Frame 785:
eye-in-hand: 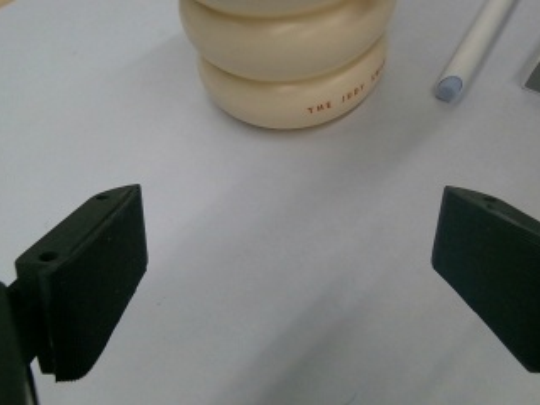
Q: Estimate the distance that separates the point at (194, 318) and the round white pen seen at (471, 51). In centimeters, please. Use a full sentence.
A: As the crow flies, the point at (194, 318) to the round white pen seen at (471, 51) is 19.7 cm.
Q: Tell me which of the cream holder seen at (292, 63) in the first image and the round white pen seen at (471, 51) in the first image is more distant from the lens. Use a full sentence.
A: Ranking the cream holder seen at (292, 63) in the first image and the round white pen seen at (471, 51) in the first image by depth, the farther comes out as the round white pen.
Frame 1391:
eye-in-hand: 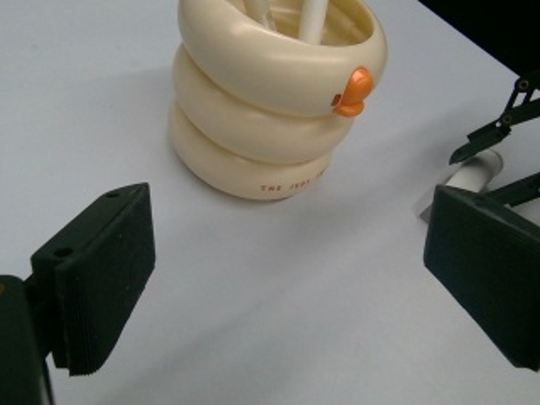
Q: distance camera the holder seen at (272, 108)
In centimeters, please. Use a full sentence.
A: The z-distance from the camera to the holder seen at (272, 108) is 15.9 cm.
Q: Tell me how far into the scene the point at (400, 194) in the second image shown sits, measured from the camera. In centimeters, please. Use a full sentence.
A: The point at (400, 194) in the second image shown sits 26.0 cm from the camera.
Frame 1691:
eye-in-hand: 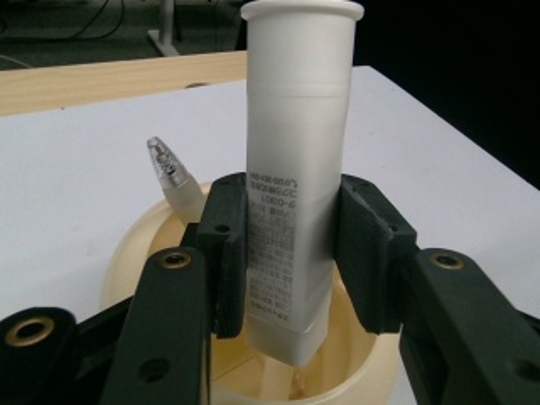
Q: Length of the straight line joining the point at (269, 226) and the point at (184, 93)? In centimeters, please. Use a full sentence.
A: Taking depth into account, the point at (269, 226) and the point at (184, 93) are 28.6 cm apart.
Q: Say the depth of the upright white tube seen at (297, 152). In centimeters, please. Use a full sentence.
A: In camera coordinates, the upright white tube seen at (297, 152) has a depth of 9.2 cm.
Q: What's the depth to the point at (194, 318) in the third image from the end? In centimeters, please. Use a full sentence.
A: The point at (194, 318) in the third image from the end sits 15.3 cm from the camera.
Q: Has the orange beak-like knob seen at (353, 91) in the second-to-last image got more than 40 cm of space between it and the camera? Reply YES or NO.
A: NO
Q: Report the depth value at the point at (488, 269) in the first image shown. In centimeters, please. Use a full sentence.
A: From the lens, the point at (488, 269) in the first image shown is about 8.4 cm away.
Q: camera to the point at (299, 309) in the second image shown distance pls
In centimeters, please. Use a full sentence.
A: The picture puts the point at (299, 309) in the second image shown at a depth of 18.6 cm.
